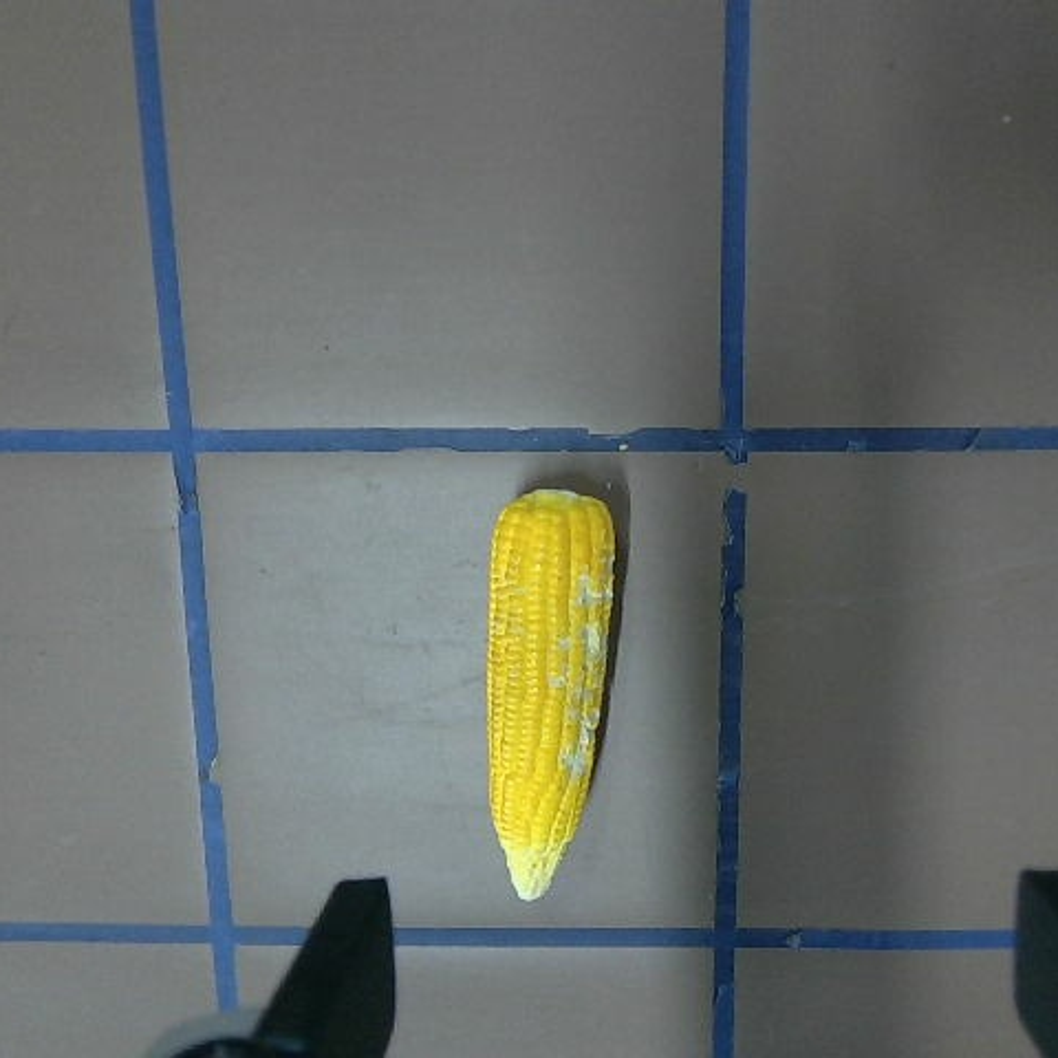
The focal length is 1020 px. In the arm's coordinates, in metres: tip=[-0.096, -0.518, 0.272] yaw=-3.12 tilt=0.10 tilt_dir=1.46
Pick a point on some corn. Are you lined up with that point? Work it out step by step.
Corn: at (554, 538)
Going straight down, the gripper lands at: (654, 527)
Offset right in the picture: about -0.040 m
Offset up in the picture: about 0.004 m
Picture right, in the arm's axes = (cos(yaw), sin(yaw)) = (cos(-3.12), sin(-3.12)) = (-1.000, -0.022)
Picture up, in the arm's axes = (-sin(yaw), cos(yaw)) = (0.022, -1.000)
Move = offset right * picture right + offset up * picture up = -0.040 * (-1.000, -0.022) + 0.004 * (0.022, -1.000) = (0.040, -0.003) m
Goal = tip + move = (-0.096, -0.518) + (0.040, -0.003) = (-0.056, -0.521) m
Distance to move = sqrt(0.040^2 + (-0.003)^2) = 0.040 m
Lined up (within 0.02 m)? 0.040 >= 0.02, so no
